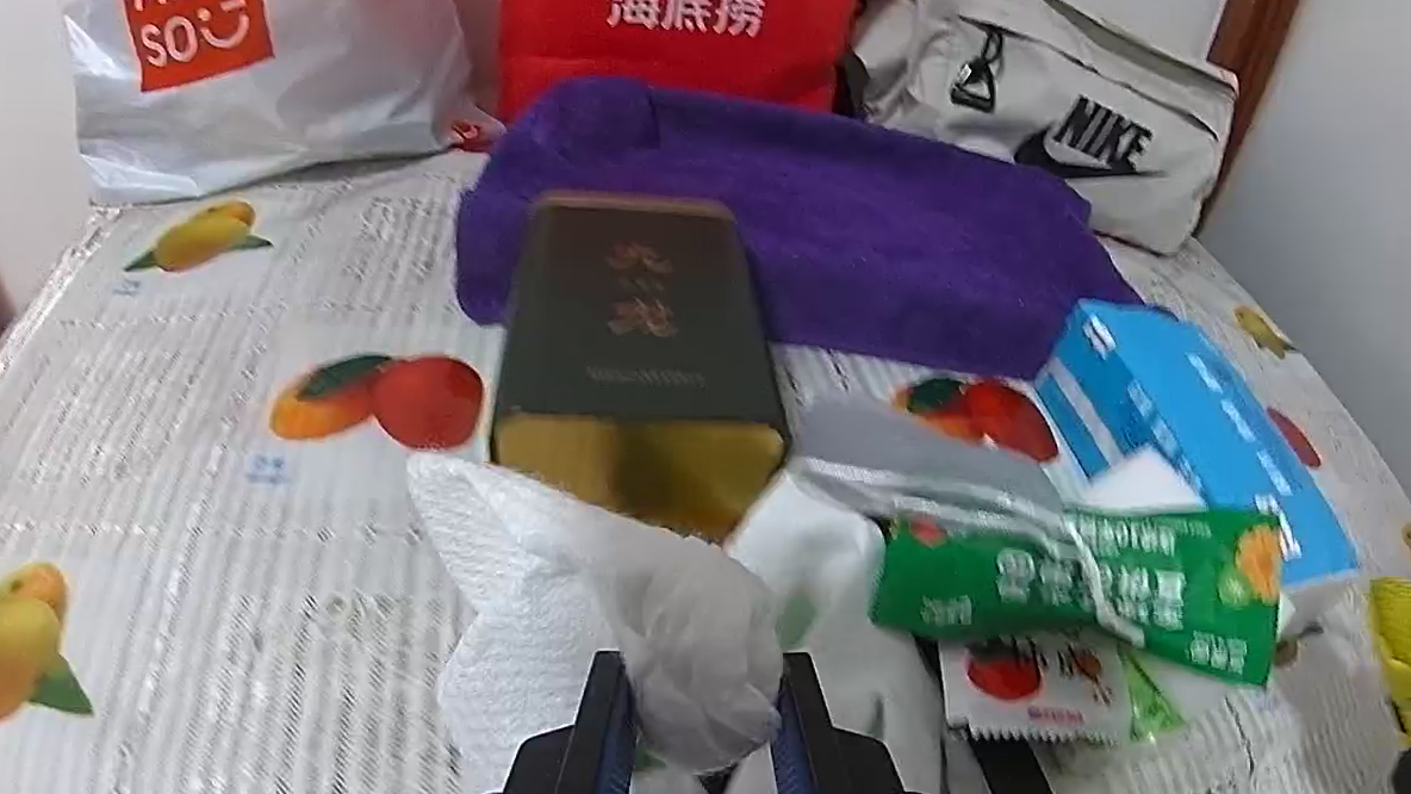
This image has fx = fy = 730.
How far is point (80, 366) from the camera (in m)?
0.238
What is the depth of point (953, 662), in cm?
18.8
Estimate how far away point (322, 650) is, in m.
0.187
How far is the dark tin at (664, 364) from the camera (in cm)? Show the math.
Physical size ≈ 7.7 cm
Opposite edges: (504, 338), (779, 383)
Apparent size = √((779 − 504)² + (383 − 338)²) = 279 px
Distance = focal length × physical size ÷ apparent size = 730 × 7.7 ÷ 279 = 20.1 cm
